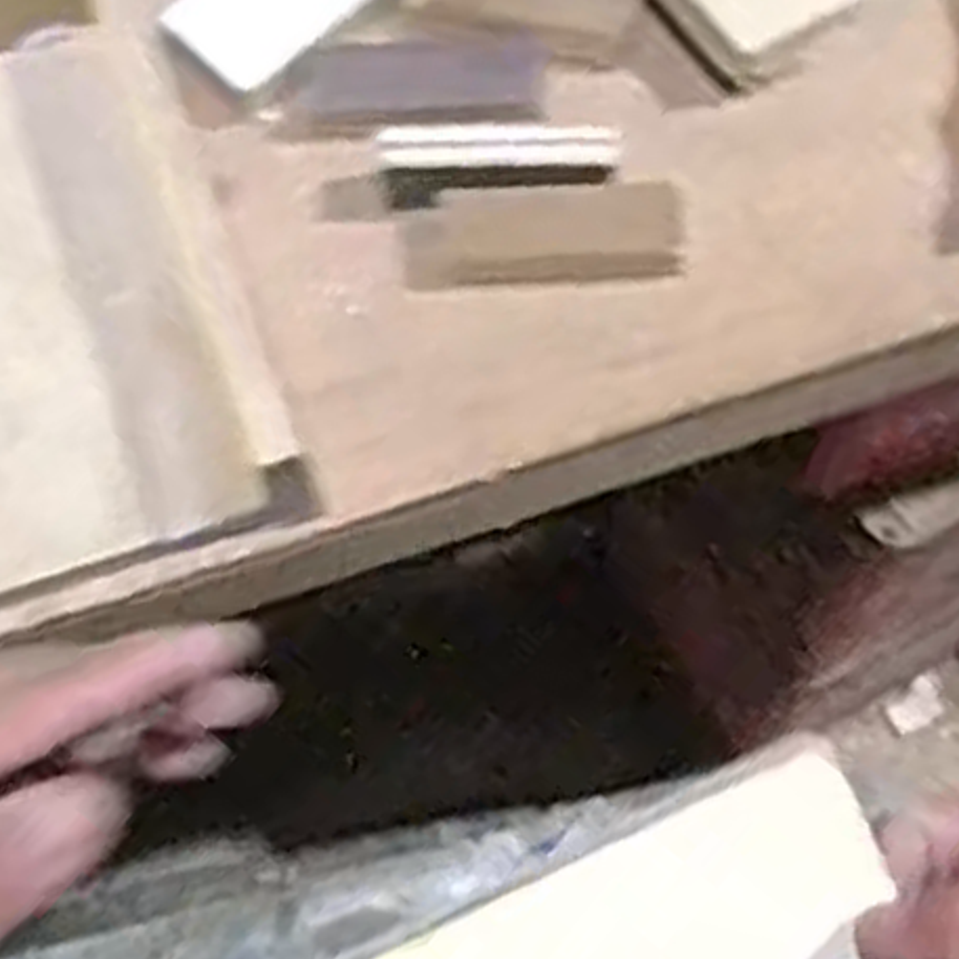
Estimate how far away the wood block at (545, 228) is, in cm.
52.7
